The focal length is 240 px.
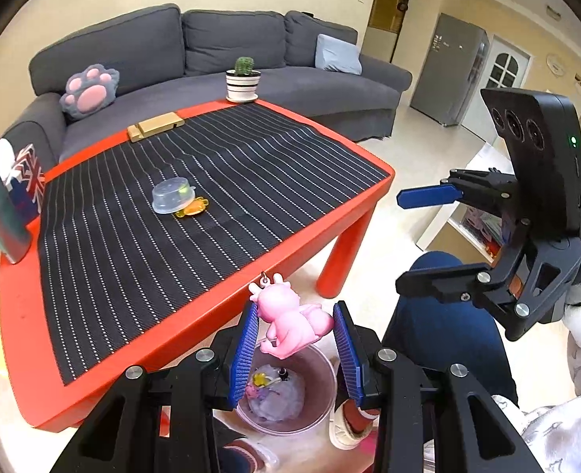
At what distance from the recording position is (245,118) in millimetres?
519

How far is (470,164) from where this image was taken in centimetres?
67.0

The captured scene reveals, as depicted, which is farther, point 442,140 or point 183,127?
point 442,140

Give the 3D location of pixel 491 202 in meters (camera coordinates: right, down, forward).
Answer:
(0.155, -0.029, 0.140)

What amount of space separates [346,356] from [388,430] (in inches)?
1.62

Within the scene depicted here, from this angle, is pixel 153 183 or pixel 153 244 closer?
pixel 153 244

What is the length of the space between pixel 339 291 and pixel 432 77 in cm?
338.6

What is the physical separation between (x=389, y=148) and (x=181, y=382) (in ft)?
6.16

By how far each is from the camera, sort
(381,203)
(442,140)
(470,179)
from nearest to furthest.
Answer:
(470,179), (381,203), (442,140)

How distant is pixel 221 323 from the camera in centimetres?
23.7

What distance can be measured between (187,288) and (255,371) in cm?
44.3

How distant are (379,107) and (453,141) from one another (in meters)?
1.64

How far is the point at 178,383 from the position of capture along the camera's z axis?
0.194 feet

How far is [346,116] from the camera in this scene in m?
1.27

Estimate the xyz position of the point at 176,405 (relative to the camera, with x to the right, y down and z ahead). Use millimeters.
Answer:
(-32, 46, 50)

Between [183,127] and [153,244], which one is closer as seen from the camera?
[153,244]

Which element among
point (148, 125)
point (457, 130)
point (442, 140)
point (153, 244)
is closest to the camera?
point (153, 244)

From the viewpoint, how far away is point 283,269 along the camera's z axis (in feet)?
0.91

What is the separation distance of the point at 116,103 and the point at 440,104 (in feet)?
11.77

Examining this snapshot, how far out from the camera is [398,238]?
39.34 inches

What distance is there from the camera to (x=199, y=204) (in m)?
0.29

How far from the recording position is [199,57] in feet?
3.08

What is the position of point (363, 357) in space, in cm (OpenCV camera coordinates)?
(2.5, 4.2, 7.5)
